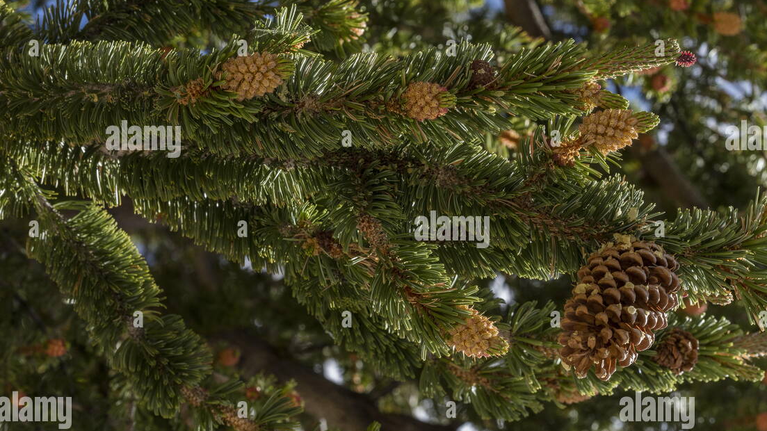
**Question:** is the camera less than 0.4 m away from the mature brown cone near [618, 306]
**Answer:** nope

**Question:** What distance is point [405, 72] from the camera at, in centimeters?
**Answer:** 49.0 cm

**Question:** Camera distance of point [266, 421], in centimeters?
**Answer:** 58.0 cm

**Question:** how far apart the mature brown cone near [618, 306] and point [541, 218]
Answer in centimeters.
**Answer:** 6.7 cm

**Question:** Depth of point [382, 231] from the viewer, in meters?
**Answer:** 0.520 m

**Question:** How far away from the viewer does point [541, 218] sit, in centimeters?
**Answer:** 52.4 cm

